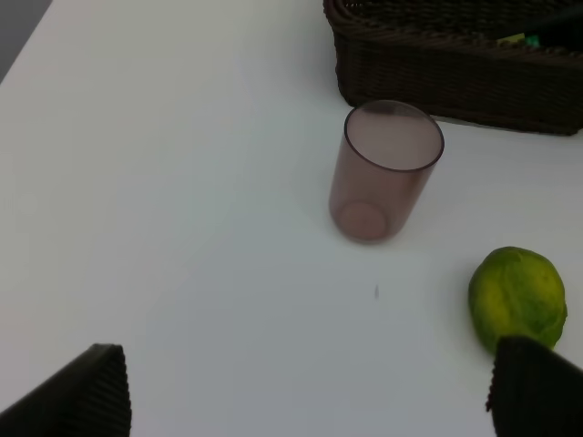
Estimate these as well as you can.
In terms of distance from the camera, by what margin does the spot at (x=134, y=94) exceed the spot at (x=383, y=154)? Answer: 0.094 m.
Which sits in front relative to the camera, the spot at (x=432, y=410) or the spot at (x=47, y=150)? Answer: The spot at (x=432, y=410).
Depth to the spot at (x=247, y=212), please. Answer: 0.441 m.
Need depth of the spot at (x=147, y=322) from the camera. Answer: 0.377 m.
